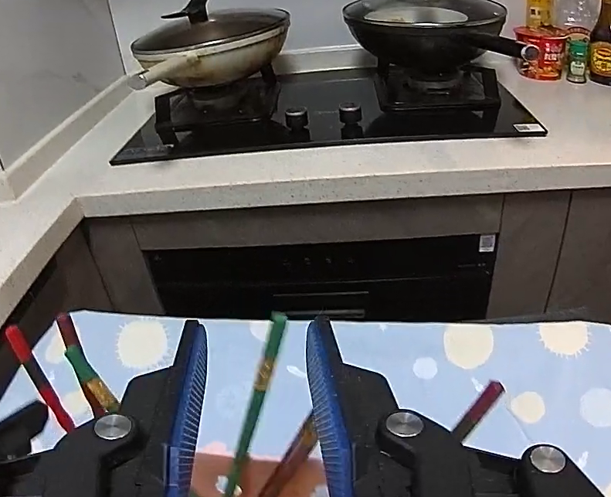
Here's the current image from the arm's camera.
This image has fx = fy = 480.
closest between the point at (578, 80) and the point at (27, 389) = The point at (27, 389).
closest between the point at (147, 433) and the point at (338, 239) = The point at (147, 433).
closest between the point at (536, 464) and the point at (39, 182) = The point at (536, 464).
direct distance the point at (147, 433)–the point at (39, 182) = 0.840 m.
straight-line distance the point at (604, 25) to the point at (27, 389) = 1.246 m.
the point at (536, 464) to the point at (578, 80) dist = 1.111 m.
the point at (604, 25) range from camera = 0.839 m.
